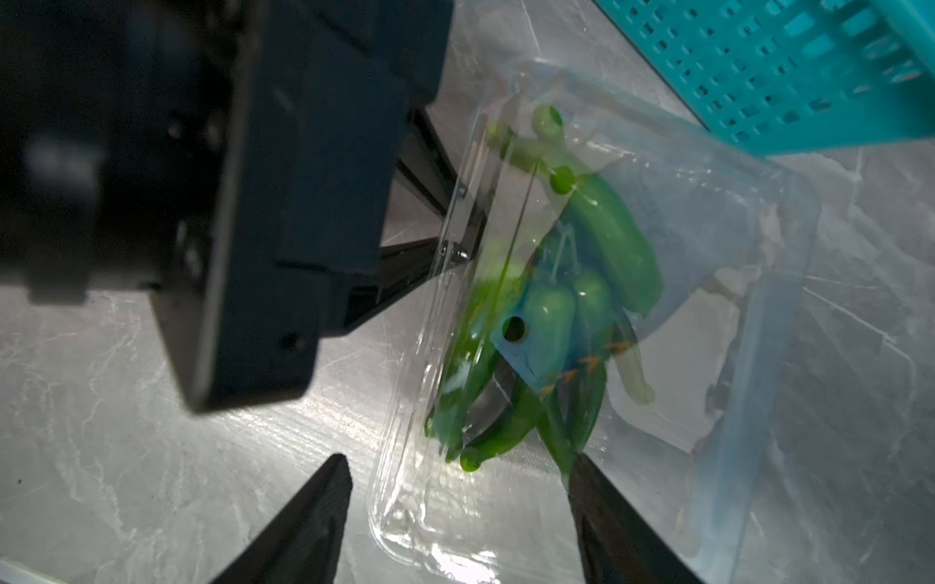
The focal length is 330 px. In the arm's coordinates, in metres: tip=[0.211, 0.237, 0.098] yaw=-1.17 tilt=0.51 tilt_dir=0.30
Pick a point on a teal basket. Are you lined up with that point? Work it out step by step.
Teal basket: pixel (796, 76)
Going straight down, the gripper lands at: (451, 391)
Gap right in the image ≈ 0.142 m
Gap up in the image ≈ 0.136 m
Image right, in the arm's axes = (cos(yaw), sin(yaw)) = (cos(-1.17), sin(-1.17)) = (0.390, -0.921)
Image up, in the arm's axes = (-sin(yaw), cos(yaw)) = (0.921, 0.390)
Move = gap right × image right + gap up × image up = 0.142 × (0.390, -0.921) + 0.136 × (0.921, 0.390) = (0.181, -0.078) m
Target = tip + move = (0.211, 0.237) + (0.181, -0.078) = (0.392, 0.159) m
Distance to move = √(0.181² + (-0.078)²) = 0.197 m
Lined up (within 0.02 m)? 0.197 ≥ 0.02, so no
